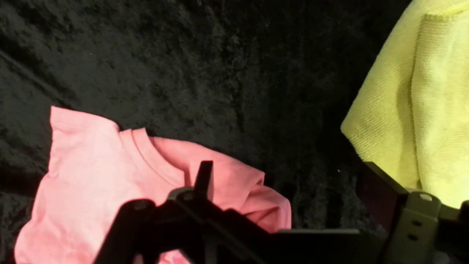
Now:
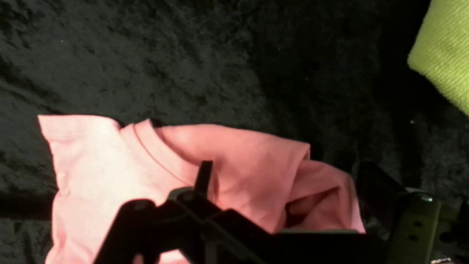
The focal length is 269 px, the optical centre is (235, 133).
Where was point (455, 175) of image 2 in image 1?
[365, 218]
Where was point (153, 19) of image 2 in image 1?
[168, 56]
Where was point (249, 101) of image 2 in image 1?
[226, 131]
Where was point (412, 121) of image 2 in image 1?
[338, 170]
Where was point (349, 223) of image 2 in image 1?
hidden
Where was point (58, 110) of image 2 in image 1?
[70, 105]
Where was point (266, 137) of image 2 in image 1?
[233, 161]
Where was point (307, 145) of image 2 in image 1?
[263, 173]
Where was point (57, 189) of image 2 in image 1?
[46, 171]
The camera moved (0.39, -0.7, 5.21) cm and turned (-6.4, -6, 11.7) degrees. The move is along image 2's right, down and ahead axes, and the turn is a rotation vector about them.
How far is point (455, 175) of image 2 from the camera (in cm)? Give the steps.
Same point in image 1: (365, 218)
Lens distortion: small
With the camera's turn undone = (365, 218) rotated by (6.4, 6, -11.7) degrees = (410, 159)
Parallax in x = 410 - 455 = -45 px
Pixels from centre = 410 - 235 = 175 px
Depth = (focal length × move right - pixels from centre × move ahead) / parallax = (269 × 0.39 - 175 × 5.21) / (-45) = (104.91 - 911.75) / (-45) = -806.84 / (-45) = 17.9 cm
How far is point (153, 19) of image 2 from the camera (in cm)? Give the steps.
Same point in image 1: (168, 56)
Lens distortion: small
With the camera's turn undone = (168, 56) rotated by (6.4, 6, -11.7) degrees = (178, 38)
Parallax in x = 178 - 153 = 25 px
Pixels from centre = 178 - 235 = -57 px
Depth = (focal length × move right - pixels from centre × move ahead) / parallax = (269 × 0.39 - (-57) × 5.21) / 25 = (104.91 - (-296.97)) / 25 = 401.88 / 25 = 16.1 cm
